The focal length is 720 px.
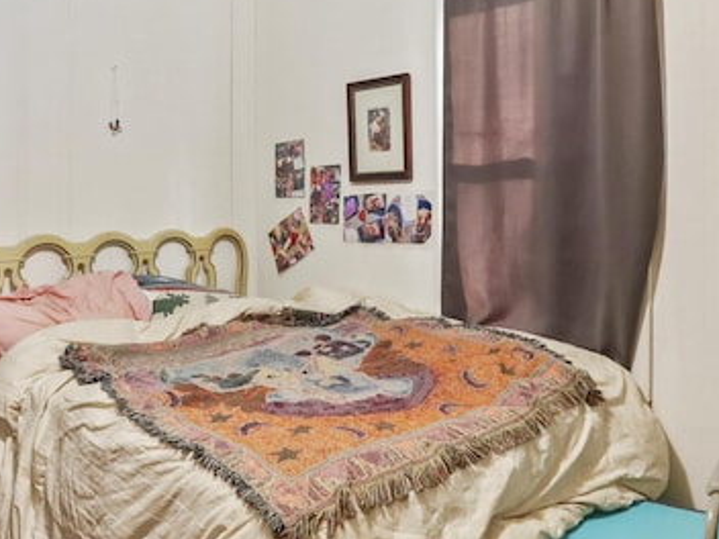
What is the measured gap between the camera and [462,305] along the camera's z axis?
2.87 metres

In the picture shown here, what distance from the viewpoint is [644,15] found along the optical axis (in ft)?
7.38

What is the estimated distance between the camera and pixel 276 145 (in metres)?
3.71

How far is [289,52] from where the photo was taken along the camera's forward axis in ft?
11.8

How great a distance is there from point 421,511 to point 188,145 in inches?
99.6

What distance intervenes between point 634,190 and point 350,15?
1.63 metres

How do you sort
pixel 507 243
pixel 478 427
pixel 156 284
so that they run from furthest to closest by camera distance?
pixel 156 284
pixel 507 243
pixel 478 427

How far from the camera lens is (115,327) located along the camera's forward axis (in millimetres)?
2669

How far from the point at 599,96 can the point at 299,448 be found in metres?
1.51

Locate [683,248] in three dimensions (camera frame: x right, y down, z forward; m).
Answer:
(1.03, -0.07, 2.31)

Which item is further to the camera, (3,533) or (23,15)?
(23,15)

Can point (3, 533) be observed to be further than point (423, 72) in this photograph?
No

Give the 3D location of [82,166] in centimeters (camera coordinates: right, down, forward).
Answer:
(-125, -47, 325)

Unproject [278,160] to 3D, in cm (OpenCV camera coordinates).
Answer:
(-42, -57, 370)

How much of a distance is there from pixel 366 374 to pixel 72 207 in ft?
5.66

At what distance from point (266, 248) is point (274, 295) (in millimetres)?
249

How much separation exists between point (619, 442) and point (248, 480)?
117 centimetres

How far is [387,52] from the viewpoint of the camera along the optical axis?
3.14 metres

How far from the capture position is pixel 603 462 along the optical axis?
214cm

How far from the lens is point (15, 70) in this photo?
9.88 ft

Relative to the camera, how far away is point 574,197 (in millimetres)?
2489

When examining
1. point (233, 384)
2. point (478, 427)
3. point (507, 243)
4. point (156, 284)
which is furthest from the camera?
point (156, 284)

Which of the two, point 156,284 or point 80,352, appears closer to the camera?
point 80,352
